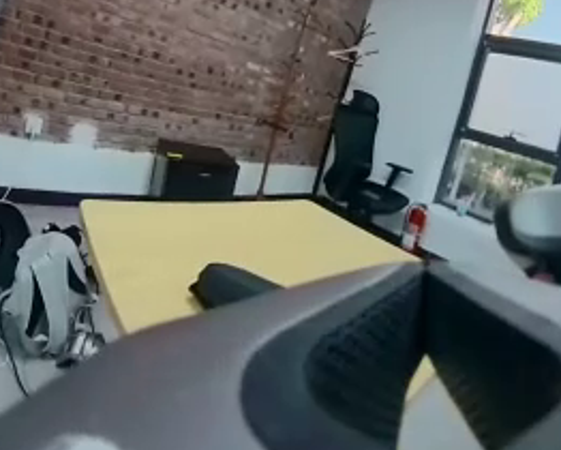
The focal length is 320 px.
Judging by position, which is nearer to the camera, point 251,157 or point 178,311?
point 178,311

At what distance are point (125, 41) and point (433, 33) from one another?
218.8 centimetres

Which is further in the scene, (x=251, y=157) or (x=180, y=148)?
(x=251, y=157)

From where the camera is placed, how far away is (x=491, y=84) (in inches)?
76.29

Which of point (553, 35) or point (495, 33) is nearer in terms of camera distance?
point (553, 35)

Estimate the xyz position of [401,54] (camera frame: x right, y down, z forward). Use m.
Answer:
(0.926, -1.373, 2.274)

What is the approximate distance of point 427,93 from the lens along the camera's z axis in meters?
2.17

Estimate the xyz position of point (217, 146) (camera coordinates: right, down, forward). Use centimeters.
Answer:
(-46.4, -53.0, 240.4)

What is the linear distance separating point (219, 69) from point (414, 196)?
170.5 cm

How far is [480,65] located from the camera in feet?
6.43

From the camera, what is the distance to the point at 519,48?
167.9 cm

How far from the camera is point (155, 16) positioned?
5.721 ft

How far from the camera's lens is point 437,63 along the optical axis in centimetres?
205.6

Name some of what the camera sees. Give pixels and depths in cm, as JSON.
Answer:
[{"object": "case", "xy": [234, 286], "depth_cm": 45.8}]

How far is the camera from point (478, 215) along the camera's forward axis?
2.24m

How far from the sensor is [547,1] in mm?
1434

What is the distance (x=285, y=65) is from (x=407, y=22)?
1110mm

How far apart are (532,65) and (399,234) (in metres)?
1.72
